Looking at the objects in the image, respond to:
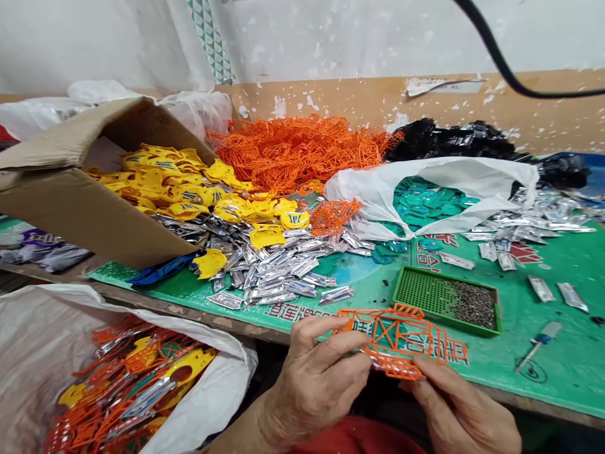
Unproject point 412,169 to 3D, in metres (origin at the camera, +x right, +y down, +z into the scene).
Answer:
(0.238, -0.164, 0.412)

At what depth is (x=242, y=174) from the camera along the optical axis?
0.63m

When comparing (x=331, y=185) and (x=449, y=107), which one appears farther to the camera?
(x=449, y=107)

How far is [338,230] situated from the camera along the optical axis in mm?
444

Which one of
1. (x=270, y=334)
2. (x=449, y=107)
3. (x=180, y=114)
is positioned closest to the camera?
(x=270, y=334)

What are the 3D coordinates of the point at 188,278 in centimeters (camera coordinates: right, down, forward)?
(-21.2, 12.9, 39.9)

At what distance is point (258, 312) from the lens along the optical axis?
12.72 inches

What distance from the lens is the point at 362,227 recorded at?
0.44 m

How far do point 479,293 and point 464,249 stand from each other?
13.6cm

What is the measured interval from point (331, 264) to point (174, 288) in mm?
292

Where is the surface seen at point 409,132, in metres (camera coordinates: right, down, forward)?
(0.337, -0.395, 0.600)

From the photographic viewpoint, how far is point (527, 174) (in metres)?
0.35

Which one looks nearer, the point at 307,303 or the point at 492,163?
the point at 307,303

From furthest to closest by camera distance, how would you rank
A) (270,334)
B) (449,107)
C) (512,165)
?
(449,107) > (512,165) > (270,334)

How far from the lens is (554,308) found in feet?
0.85

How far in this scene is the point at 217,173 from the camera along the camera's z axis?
532mm

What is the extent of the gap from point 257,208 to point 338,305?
335 millimetres

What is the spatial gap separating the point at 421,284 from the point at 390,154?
1.686ft

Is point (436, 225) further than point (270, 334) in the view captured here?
Yes

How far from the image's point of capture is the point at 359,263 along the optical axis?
37.8 centimetres

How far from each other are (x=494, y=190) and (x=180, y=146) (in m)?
0.74

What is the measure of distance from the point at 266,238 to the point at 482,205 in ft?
1.56

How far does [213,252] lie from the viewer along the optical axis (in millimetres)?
404
